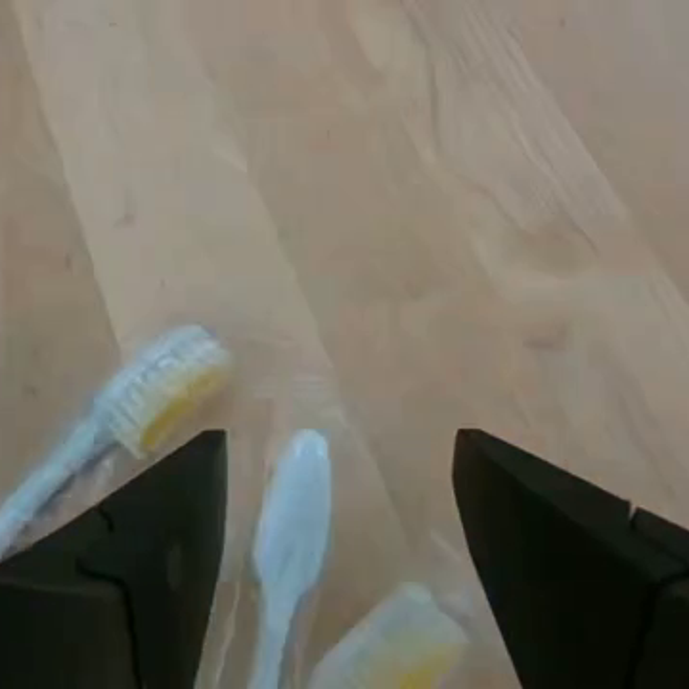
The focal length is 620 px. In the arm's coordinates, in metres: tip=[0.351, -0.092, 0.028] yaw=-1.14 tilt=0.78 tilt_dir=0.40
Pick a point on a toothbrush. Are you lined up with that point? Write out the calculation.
Toothbrush: pixel (291, 533)
Where the gripper would land if lowered vertically: (323, 489)
Offset right in the picture ≈ -0.006 m
Offset up in the picture ≈ -0.009 m
Picture right, in the arm's axes = (cos(yaw), sin(yaw)) = (cos(-1.14), sin(-1.14)) = (0.418, -0.909)
Picture up, in the arm's axes = (-sin(yaw), cos(yaw)) = (0.909, 0.418)
Move = offset right × picture right + offset up × picture up = -0.006 × (0.418, -0.909) + (-0.009) × (0.909, 0.418) = (-0.011, 0.002) m
Target = tip + move = (0.351, -0.092) + (-0.011, 0.002) = (0.340, -0.090) m
Distance to move = √((-0.011)² + 0.002²) = 0.011 m
Lined up (within 0.02 m)? 0.011 < 0.02, so yes
